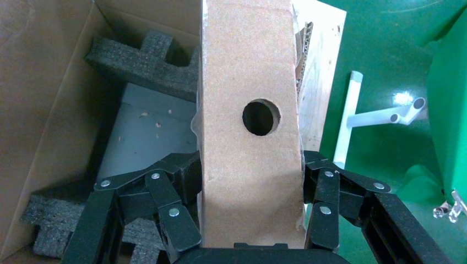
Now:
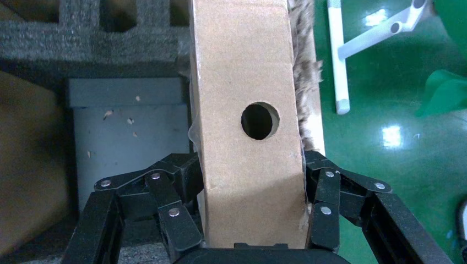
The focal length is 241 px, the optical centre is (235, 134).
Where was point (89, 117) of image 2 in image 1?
[130, 112]
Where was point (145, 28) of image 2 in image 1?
[194, 69]
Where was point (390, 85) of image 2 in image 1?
[386, 163]
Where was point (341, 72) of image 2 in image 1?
[345, 137]
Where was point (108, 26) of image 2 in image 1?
[170, 60]
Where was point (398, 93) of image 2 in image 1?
[392, 173]
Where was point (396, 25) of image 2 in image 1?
[395, 116]
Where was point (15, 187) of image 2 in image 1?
[67, 145]
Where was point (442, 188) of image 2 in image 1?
out of view
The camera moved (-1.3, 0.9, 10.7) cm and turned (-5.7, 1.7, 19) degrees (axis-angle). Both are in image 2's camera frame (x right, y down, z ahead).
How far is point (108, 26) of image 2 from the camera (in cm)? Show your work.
Same point in image 1: (170, 60)
Lens distortion: small
With the camera's turn undone = (170, 60) rotated by (5.7, -1.7, -19) degrees = (135, 60)
Shift in y = 60 - 26 = 34 px
Pixels from centre = 60 - 134 = -74 px
Depth = (focal length * move down - pixels from centre * move ahead) / shift = (241 * 0.9 - (-74) * 10.7) / 34 = (216.9 - (-791.8)) / 34 = 1008.7 / 34 = 29.7 cm
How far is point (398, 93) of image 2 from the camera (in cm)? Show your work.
Same point in image 1: (392, 173)
Lens distortion: small
With the camera's turn undone = (392, 173) rotated by (5.7, -1.7, -19) degrees = (382, 98)
Shift in x = 382 - 398 = -16 px
Pixels from centre = 382 - 235 = 147 px
Depth = (focal length * move right - pixels from centre * move ahead) / shift = (241 * (-1.3) - 147 * 10.7) / (-16) = (-313.3 - 1572.9) / (-16) = -1886.2 / (-16) = 117.9 cm
